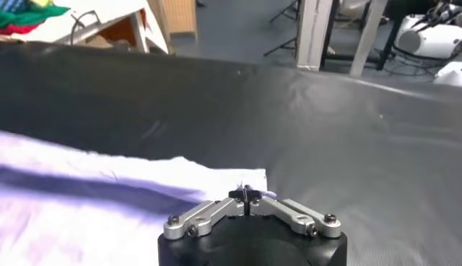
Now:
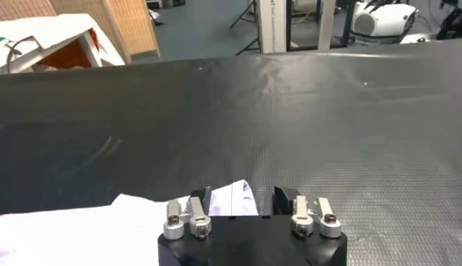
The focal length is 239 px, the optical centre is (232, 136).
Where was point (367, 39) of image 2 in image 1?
[409, 57]
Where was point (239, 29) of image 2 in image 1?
[279, 24]
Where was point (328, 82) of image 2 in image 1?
[349, 108]
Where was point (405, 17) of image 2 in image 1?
[455, 41]
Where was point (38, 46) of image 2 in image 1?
[97, 20]
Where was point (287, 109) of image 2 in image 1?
[307, 126]
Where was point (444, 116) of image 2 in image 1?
[441, 160]
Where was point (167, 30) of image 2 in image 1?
[208, 15]
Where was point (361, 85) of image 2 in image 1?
[377, 117]
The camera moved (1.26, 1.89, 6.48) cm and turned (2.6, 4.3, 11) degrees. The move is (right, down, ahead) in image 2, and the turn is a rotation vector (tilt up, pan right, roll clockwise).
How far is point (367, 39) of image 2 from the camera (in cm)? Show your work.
Same point in image 1: (409, 57)
Lens distortion: small
Corrected for the turn = (409, 57) rotated by (-2.6, -4.3, -11) degrees = (364, 44)
Shift in y = 44 − 39 = 5 px, too small to triangulate
Estimated depth ≈ 227.2 cm
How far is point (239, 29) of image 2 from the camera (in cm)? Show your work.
Same point in image 1: (279, 24)
Lens distortion: small
Corrected for the turn = (279, 24) rotated by (-2.6, -4.3, -11) degrees = (239, 33)
Shift in y = 33 − 29 = 4 px, too small to triangulate
Estimated depth ≈ 296.1 cm
